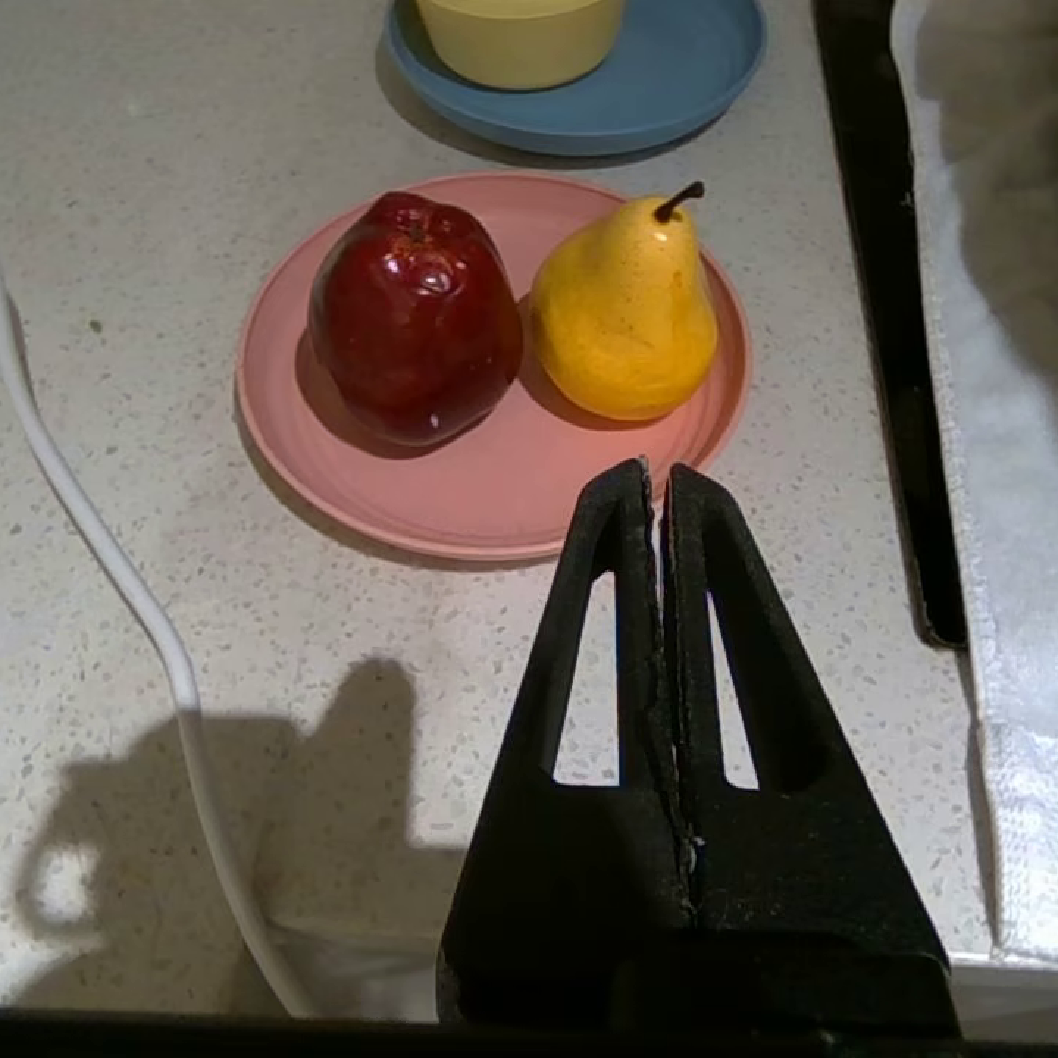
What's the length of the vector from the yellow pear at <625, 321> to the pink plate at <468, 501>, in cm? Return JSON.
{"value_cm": 8.8}

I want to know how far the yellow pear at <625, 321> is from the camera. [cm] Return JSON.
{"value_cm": 33.5}

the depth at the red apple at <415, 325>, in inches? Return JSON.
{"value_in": 12.5}

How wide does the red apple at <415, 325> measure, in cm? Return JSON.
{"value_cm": 7.1}

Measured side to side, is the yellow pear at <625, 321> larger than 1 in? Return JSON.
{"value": true}

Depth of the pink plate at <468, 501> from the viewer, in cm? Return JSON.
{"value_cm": 35.8}

